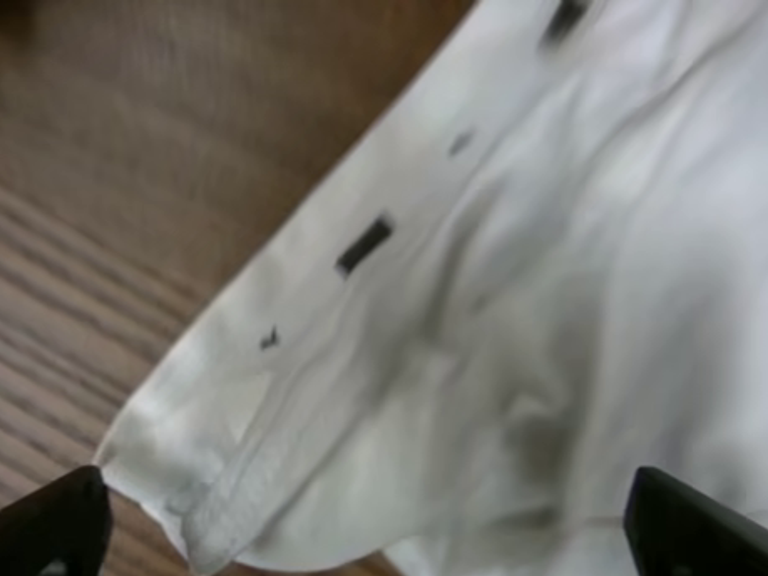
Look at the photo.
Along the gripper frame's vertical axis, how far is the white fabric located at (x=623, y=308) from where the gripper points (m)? Up 0.019 metres
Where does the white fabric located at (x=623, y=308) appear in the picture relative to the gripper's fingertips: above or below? Above
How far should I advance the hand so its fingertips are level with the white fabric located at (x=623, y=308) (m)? 0.036 metres
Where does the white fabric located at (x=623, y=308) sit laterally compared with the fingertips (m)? Right 0.056 metres
